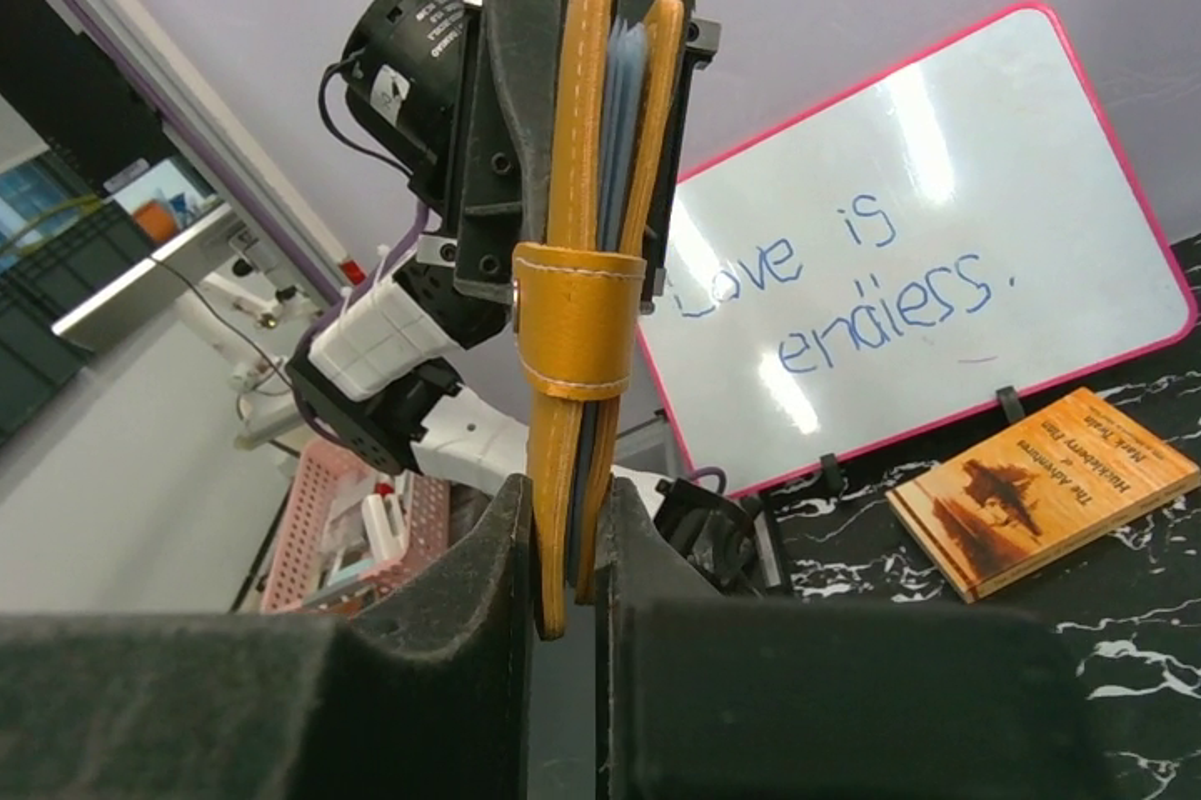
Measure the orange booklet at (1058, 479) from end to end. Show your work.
Physical size ≈ 17.7 cm
Opposite edges: (926, 550), (1149, 432)
Apparent size = √((1149 - 926)² + (550 - 432)²) = 252 px
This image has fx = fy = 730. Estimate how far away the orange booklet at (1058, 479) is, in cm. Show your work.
Depth = focal length × physical size / apparent size = 730 × 17.7 / 252 = 51.3 cm
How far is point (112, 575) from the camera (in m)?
2.144
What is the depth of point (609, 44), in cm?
11.8
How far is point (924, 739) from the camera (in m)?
0.030
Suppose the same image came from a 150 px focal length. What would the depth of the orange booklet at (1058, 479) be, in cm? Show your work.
Depth = focal length × physical size / apparent size = 150 × 17.7 / 252 = 10.5 cm
